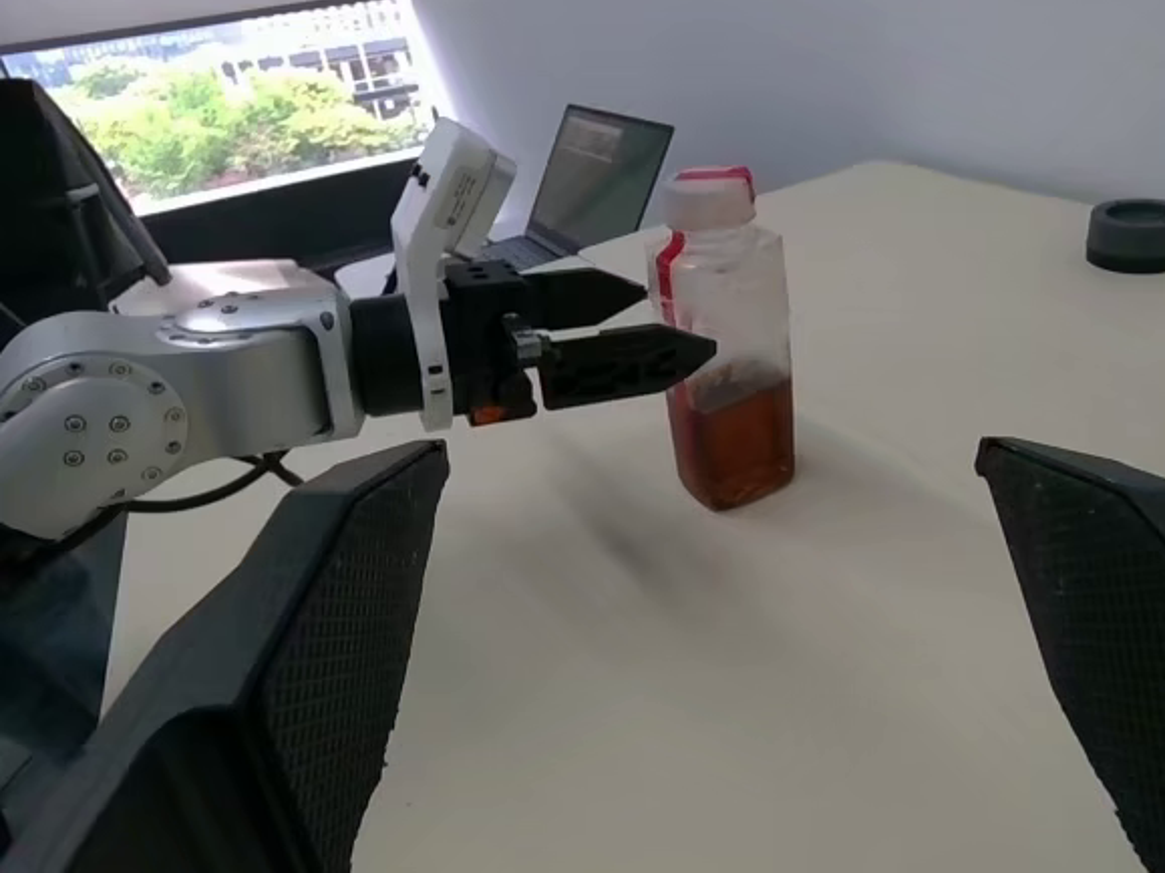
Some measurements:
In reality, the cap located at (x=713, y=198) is 1.5 inches wide.
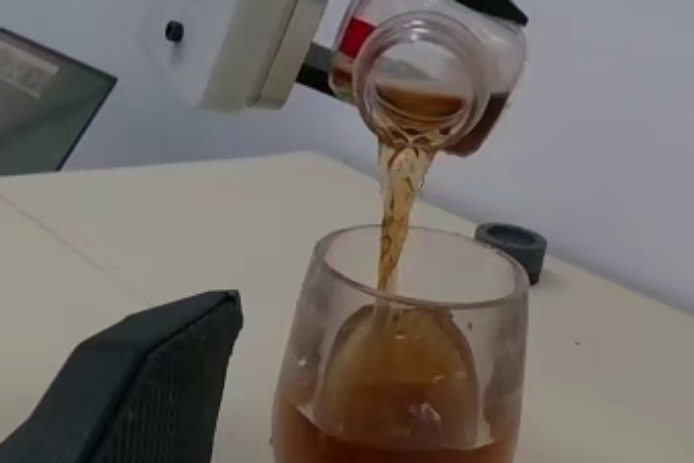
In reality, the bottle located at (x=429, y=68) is 2.2 inches wide.
